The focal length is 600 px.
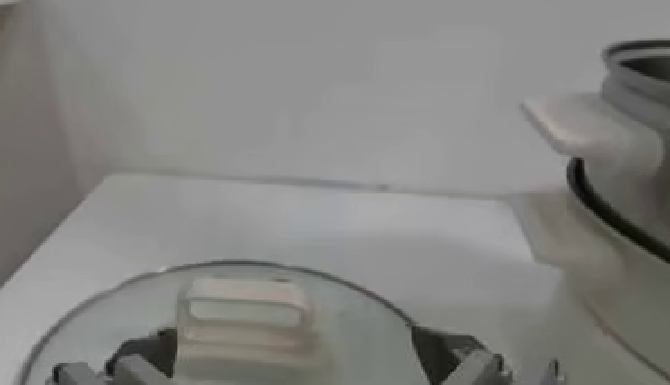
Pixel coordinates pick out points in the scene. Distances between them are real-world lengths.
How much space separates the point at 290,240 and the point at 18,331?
257mm

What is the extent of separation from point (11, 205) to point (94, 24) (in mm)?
266

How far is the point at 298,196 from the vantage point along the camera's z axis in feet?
2.195

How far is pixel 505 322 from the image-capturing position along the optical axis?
0.483 metres

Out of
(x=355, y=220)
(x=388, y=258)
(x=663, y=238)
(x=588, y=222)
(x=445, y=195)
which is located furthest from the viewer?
(x=445, y=195)

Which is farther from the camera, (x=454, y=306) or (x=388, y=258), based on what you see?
(x=388, y=258)

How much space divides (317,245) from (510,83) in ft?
0.914

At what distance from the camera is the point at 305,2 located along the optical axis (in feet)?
2.077

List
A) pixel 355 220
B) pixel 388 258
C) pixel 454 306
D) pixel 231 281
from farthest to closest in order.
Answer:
pixel 355 220 → pixel 388 258 → pixel 454 306 → pixel 231 281

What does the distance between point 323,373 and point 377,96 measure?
35.7 cm

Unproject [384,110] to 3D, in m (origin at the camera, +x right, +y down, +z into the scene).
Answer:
(0.053, -0.091, 0.676)

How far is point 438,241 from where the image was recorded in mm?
598

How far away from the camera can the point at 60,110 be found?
2.217 feet

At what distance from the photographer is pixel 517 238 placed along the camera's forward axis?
622 mm

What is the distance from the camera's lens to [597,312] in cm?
32.9

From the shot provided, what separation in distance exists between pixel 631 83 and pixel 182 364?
311 mm

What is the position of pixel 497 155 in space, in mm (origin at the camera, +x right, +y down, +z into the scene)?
(180, -41, 694)

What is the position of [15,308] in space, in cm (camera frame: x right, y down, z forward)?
(-25.0, 9.1, 43.6)

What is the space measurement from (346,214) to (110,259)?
248mm

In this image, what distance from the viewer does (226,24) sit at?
64.1 centimetres

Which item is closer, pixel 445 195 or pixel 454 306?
pixel 454 306

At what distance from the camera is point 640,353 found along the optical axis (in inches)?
11.91

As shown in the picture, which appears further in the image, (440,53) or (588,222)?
(440,53)
